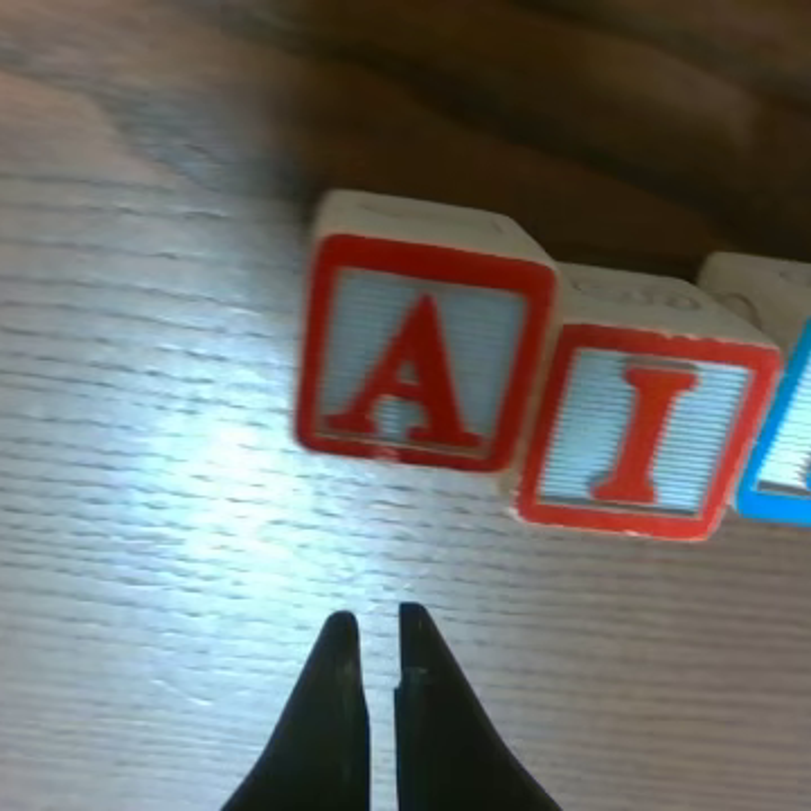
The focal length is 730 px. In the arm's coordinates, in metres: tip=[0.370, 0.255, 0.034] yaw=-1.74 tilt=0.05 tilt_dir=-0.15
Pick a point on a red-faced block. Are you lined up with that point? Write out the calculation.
Red-faced block: pixel (663, 372)
Going straight down, the gripper lands at: (359, 505)
Offset right in the image ≈ 0.037 m
Offset up in the image ≈ 0.038 m
Image right, in the arm's axes = (cos(yaw), sin(yaw)) = (cos(-1.74), sin(-1.74)) = (-0.168, -0.986)
Image up, in the arm's axes = (-sin(yaw), cos(yaw)) = (0.986, -0.168)
Move = offset right * image right + offset up * image up = 0.037 * (-0.168, -0.986) + 0.038 * (0.986, -0.168) = (0.031, -0.043) m
Target = tip + move = (0.370, 0.255) + (0.031, -0.043) = (0.401, 0.212) m
Length of the move = sqrt(0.031^2 + (-0.043)^2) = 0.053 m
Lined up (within 0.02 m)? 0.053 >= 0.02, so no
